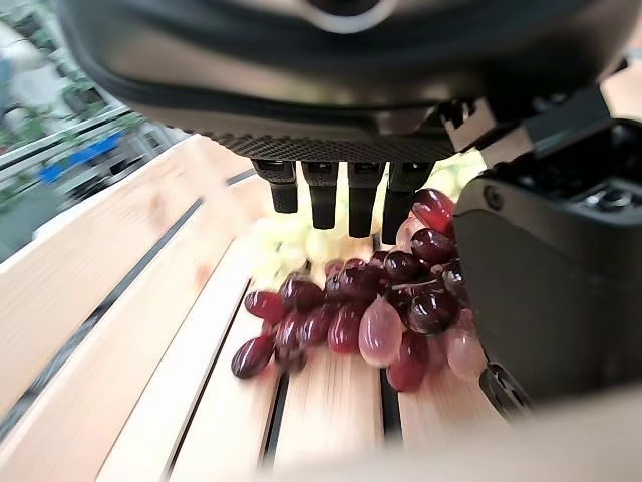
How far does pixel (189,414) lie from the point of view of this shot?
(a) 310 millimeters
(b) 204 millimeters
(b)

I want to know how far pixel (189,414) is from pixel (312,396).
(a) 30 millimeters
(b) 17 millimeters
(c) 93 millimeters
(d) 53 millimeters
(c)

Figure out whether pixel (614,81) or pixel (437,157) is nearer the camera.
(a) pixel (614,81)
(b) pixel (437,157)
(b)

Which one is deeper in the image, pixel (62,349) or pixel (312,396)?
(a) pixel (312,396)
(b) pixel (62,349)
(b)

Pixel (379,328) closer than pixel (516,338)?
(a) No
(b) Yes
(a)

How far is pixel (379,328) away from pixel (516,338)?
(a) 39 millimeters
(b) 18 millimeters
(c) 181 millimeters
(d) 84 millimeters
(d)

how far is pixel (62,349) from pixel (437,157) in real life
(a) 450 millimeters
(b) 266 millimeters
(b)

